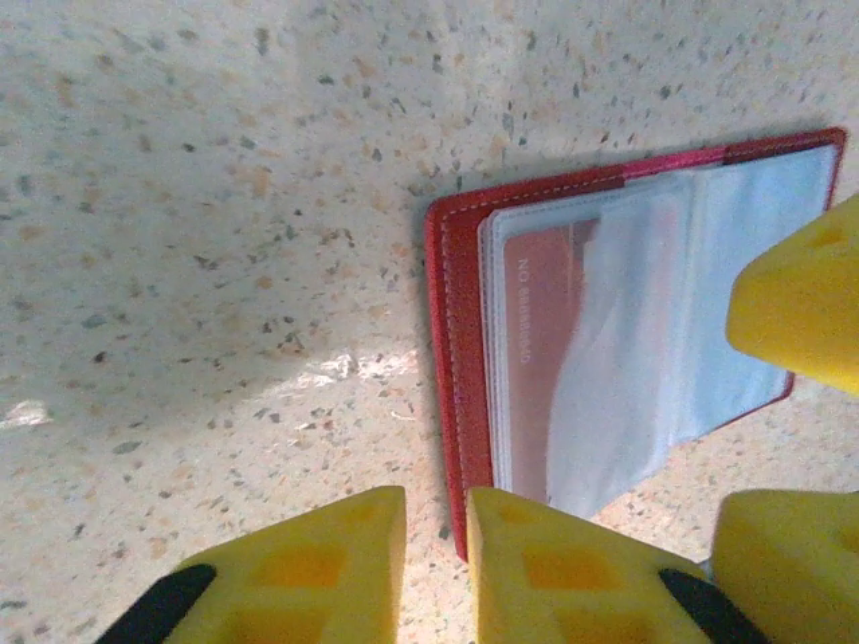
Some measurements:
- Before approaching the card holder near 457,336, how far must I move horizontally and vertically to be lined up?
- right by 0.2 inches and up by 0.5 inches
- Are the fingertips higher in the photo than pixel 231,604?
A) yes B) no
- A
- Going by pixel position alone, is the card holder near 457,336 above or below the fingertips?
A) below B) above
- B
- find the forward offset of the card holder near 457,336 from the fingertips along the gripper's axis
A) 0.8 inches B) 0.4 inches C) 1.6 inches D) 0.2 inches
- C
